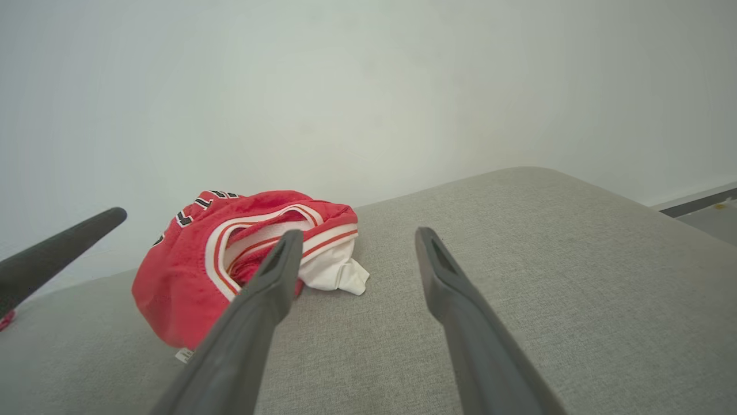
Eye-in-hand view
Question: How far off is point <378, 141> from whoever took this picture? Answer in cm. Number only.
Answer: 58.2

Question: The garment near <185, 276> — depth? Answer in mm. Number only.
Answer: 219

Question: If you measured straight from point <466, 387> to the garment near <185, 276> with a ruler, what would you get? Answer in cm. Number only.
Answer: 22.8

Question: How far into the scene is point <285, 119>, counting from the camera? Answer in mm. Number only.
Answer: 548

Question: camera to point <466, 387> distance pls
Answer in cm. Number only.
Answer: 6.6

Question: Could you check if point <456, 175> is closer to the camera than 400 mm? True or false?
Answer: false

